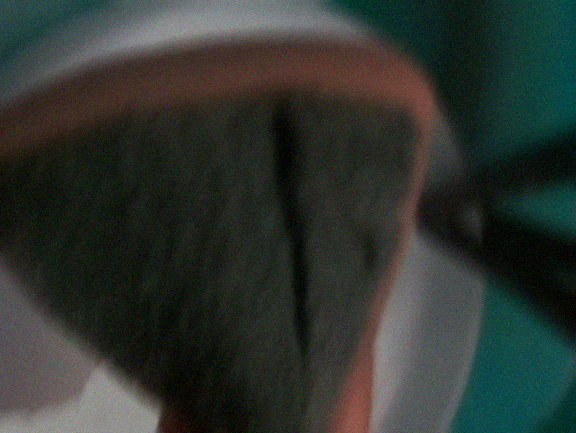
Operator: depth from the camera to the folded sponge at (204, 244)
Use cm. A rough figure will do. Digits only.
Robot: 8
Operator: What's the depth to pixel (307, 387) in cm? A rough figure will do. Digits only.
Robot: 8
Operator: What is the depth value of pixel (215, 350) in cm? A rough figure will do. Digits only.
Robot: 8
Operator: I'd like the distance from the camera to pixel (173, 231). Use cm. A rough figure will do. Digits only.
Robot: 8
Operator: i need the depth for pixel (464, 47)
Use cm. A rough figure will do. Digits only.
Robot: 25
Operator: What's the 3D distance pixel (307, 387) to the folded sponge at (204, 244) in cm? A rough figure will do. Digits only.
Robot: 2
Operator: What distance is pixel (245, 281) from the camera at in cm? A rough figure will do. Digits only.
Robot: 8
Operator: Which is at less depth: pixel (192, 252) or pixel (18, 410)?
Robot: pixel (192, 252)
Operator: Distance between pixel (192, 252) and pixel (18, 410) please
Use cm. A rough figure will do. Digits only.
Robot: 13
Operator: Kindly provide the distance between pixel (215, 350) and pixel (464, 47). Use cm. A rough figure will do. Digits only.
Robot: 19
